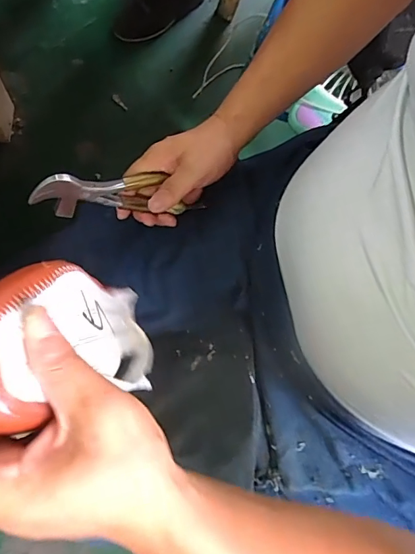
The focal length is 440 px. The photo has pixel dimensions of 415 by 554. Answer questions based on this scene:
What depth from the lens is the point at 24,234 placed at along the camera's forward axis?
103.1 cm

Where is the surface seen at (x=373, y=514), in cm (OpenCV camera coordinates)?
(13.4, 20.5, 43.4)

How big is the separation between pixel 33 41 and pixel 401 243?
1.097 m

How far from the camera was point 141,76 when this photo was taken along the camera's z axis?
110.4cm

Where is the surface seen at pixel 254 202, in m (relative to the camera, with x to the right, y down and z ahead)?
(0.040, -0.081, 0.477)

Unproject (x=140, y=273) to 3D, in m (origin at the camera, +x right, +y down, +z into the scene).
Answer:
(-0.081, -0.006, 0.476)

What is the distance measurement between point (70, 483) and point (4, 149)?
1.008m

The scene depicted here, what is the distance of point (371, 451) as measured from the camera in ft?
1.395

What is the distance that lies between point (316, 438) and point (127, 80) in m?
0.980

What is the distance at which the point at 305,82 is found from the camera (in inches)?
17.53

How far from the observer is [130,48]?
1.105 m

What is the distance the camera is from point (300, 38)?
1.356ft

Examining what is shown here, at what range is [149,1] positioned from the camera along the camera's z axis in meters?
1.079

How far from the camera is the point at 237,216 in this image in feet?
1.551

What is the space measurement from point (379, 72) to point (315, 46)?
0.781ft

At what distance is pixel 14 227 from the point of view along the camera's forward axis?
40.14 inches
